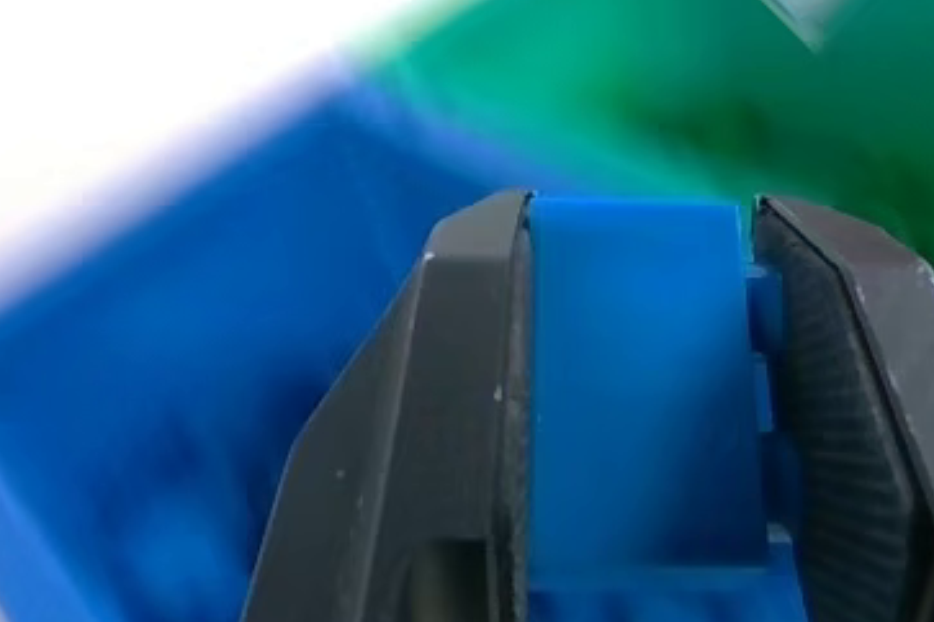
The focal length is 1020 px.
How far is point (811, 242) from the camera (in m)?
0.08
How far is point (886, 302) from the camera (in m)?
0.07
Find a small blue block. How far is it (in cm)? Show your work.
Location: (636, 368)
Edges: (648, 201), (648, 566)
Size in the image = 566 - 201 = 365 px
Physical size ~ 2.9 cm
Depth = focal length * physical size / size in the image = 1020 * 2.9 / 365 = 8.1 cm
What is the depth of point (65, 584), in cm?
15.6
